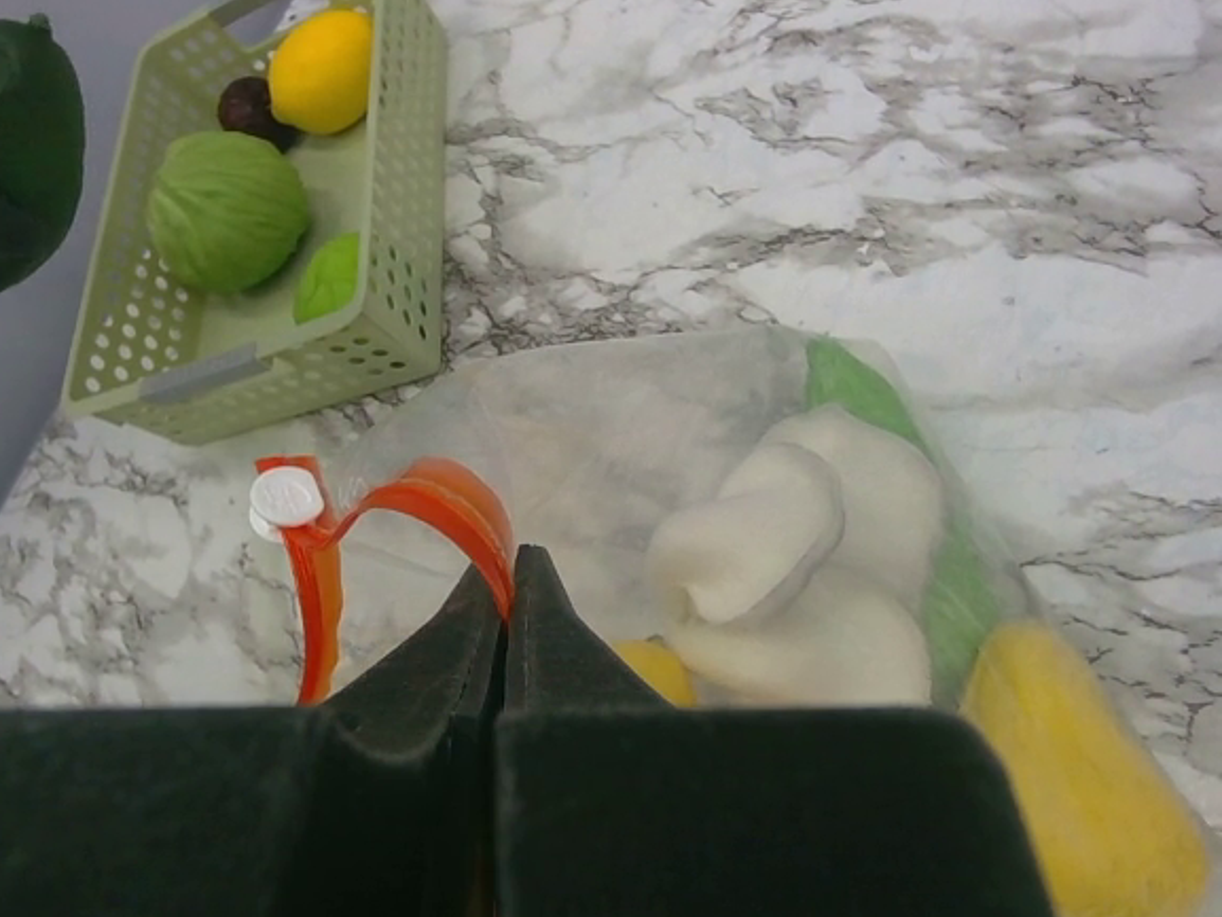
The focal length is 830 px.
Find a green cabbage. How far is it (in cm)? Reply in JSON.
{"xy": [227, 200], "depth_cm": 48.1}
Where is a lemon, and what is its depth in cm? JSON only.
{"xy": [320, 66], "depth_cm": 52.0}
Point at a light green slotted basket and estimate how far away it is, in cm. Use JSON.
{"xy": [189, 367], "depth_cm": 42.1}
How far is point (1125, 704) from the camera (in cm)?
27.3
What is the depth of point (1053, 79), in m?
0.36
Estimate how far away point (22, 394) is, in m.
0.64
